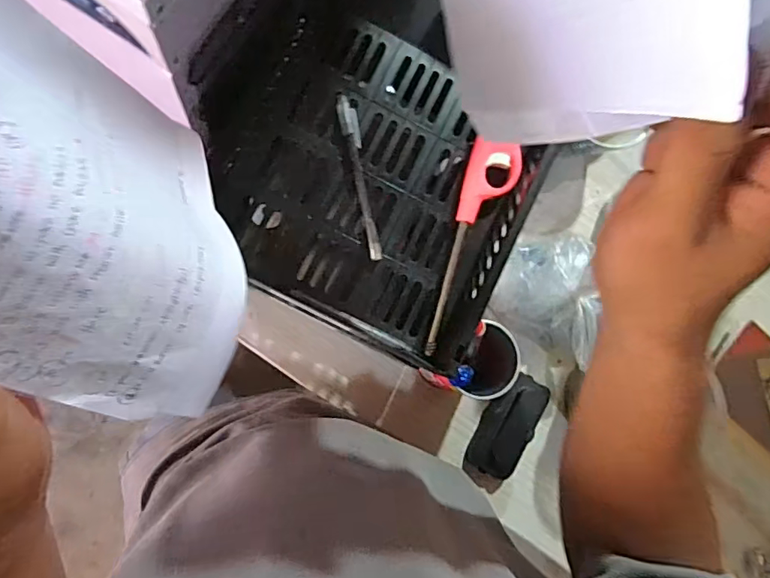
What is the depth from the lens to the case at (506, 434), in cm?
53.9
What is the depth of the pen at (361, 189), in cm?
44.5
